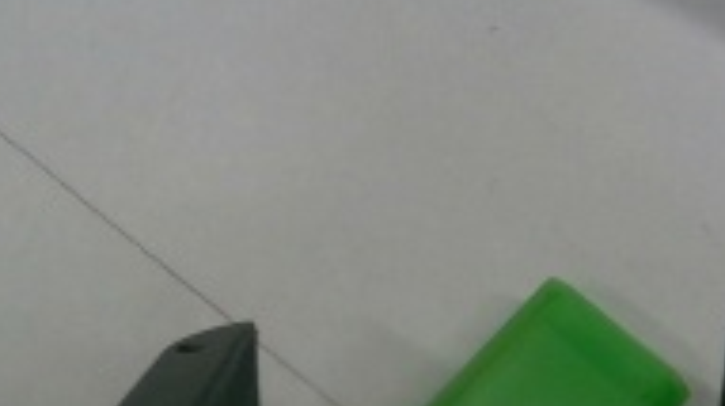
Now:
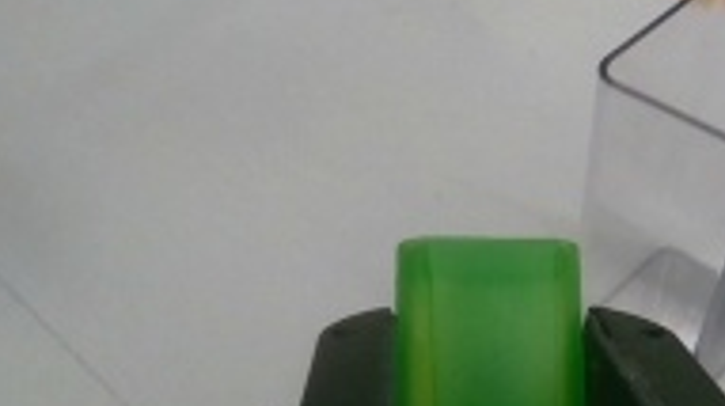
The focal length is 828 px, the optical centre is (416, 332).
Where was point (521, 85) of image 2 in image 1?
out of view
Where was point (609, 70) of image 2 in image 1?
out of view
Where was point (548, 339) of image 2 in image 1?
moved
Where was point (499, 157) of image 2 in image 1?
out of view
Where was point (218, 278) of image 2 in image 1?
out of view
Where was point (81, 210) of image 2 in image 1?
out of view
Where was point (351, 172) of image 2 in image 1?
out of view
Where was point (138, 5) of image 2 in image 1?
out of view
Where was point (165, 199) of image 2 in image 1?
out of view
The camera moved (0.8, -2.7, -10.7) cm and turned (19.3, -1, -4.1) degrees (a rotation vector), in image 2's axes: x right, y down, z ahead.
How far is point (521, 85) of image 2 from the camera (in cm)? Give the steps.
Same point in image 1: out of view, so can't triangulate
Depth ≈ 34.4 cm
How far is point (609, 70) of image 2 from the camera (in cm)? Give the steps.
Same point in image 1: out of view, so can't triangulate
Depth ≈ 18.4 cm
